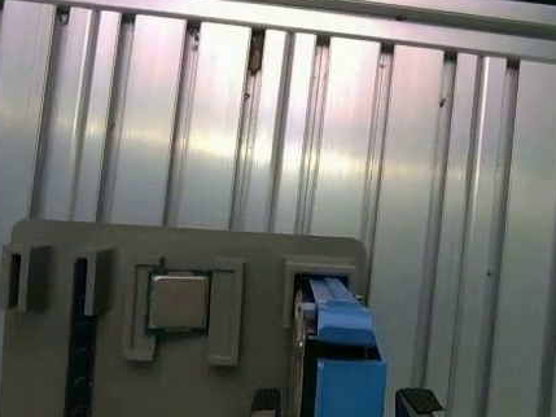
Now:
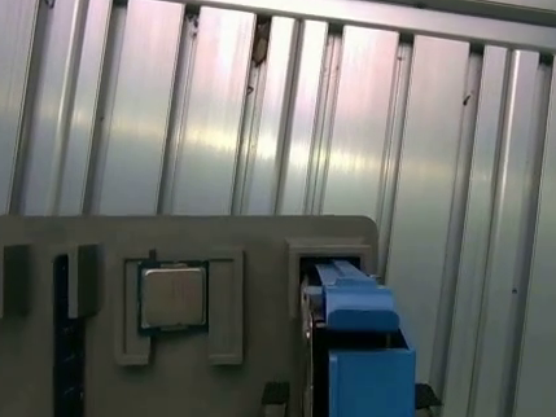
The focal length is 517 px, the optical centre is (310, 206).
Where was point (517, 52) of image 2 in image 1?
[487, 58]
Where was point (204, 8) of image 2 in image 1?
[204, 23]
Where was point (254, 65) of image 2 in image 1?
[250, 74]
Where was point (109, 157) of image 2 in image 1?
[120, 160]
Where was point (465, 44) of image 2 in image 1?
[440, 52]
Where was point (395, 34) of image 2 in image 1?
[377, 44]
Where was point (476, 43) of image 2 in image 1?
[450, 51]
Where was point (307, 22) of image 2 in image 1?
[298, 35]
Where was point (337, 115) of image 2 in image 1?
[326, 119]
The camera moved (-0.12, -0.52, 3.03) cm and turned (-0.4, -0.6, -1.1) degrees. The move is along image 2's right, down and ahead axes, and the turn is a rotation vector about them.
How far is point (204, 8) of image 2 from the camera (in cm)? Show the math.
Same point in image 1: (204, 23)
Lens distortion: small
Without the rotation = (204, 23) rotated by (0.4, 0.6, 1.1) degrees = (213, 17)
Shift in x = 213 - 204 = 9 px, too small to triangulate
Depth ≈ 28.3 cm
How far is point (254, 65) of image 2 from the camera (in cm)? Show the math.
Same point in image 1: (250, 74)
Lens distortion: small
Without the rotation = (250, 74) rotated by (0.4, 0.6, 1.1) degrees = (258, 69)
Shift in x = 258 - 254 = 4 px, too small to triangulate
Depth ≈ 28.8 cm
